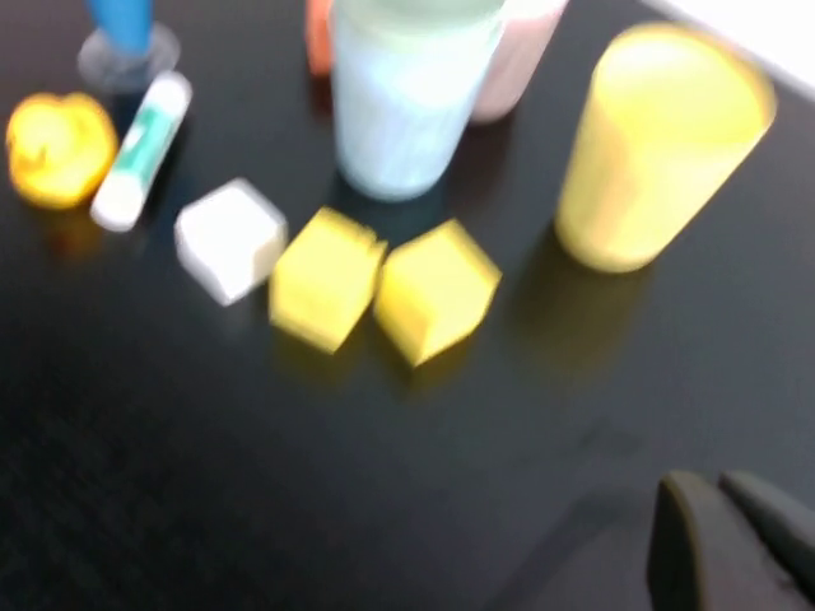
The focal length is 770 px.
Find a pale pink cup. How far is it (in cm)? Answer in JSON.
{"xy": [530, 19], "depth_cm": 40.0}
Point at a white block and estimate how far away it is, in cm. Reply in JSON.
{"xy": [231, 232], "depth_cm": 35.4}
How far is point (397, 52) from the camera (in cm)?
31.1
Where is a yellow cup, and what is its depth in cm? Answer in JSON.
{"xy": [678, 111], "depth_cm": 38.6}
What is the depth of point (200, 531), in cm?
30.2
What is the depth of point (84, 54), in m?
0.414
